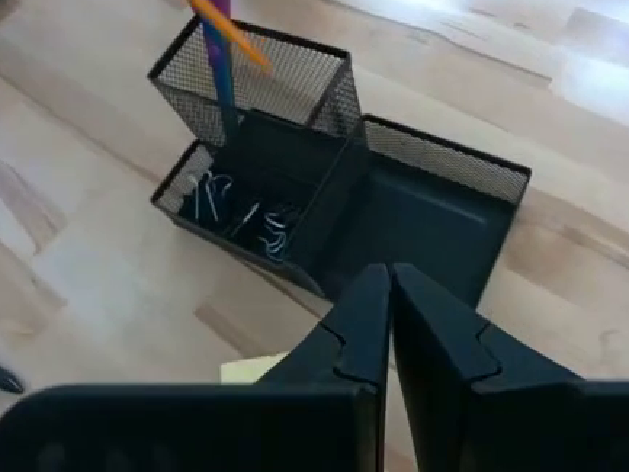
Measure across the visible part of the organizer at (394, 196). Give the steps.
Physical size ~ 22.4 cm
Edge pixels: (161, 93), (499, 252)
Size in the image = sqrt((499 - 161)**2 + (252 - 93)**2) = 374 px
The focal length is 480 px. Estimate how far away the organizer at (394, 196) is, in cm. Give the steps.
Depth = focal length * physical size / size in the image = 480 * 22.4 / 374 = 28.7 cm
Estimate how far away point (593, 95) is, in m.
0.328
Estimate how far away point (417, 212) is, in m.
0.306
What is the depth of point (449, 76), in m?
0.354
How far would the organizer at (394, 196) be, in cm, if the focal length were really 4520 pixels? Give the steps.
Depth = focal length * physical size / size in the image = 4520 * 22.4 / 374 = 270.7 cm
